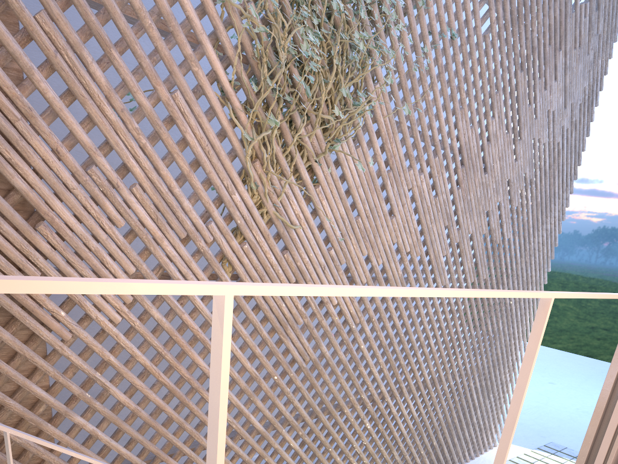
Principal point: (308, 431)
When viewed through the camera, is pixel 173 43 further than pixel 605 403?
Yes

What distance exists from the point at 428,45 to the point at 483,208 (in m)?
1.19

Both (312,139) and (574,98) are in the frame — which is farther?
(574,98)

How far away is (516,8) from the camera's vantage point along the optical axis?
2.98m

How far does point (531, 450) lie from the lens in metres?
5.37

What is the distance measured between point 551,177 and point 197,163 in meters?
3.41

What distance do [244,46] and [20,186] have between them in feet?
3.13

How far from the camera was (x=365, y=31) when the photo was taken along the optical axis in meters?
2.06

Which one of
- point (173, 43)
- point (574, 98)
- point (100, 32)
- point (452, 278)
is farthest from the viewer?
point (574, 98)

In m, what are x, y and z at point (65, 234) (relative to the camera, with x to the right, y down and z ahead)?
(-0.74, -0.60, 1.52)

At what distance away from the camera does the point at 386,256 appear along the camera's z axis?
2772mm

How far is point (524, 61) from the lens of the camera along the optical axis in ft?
10.2

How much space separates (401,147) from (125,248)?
162 centimetres

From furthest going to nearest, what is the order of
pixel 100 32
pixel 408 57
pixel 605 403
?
pixel 408 57 > pixel 100 32 > pixel 605 403

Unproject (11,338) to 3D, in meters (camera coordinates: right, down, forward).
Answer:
(-0.90, -0.28, 1.51)

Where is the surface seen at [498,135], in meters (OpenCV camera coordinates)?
(1.22, -1.90, 3.19)

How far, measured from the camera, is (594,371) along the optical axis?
9.70 m

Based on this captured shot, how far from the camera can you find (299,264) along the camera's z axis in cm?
229

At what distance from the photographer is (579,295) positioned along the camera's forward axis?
0.80 m

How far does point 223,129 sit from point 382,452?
2259 mm

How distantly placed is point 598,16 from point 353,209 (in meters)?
2.98

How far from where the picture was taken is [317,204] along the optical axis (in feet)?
7.35

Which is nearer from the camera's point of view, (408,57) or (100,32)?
(100,32)
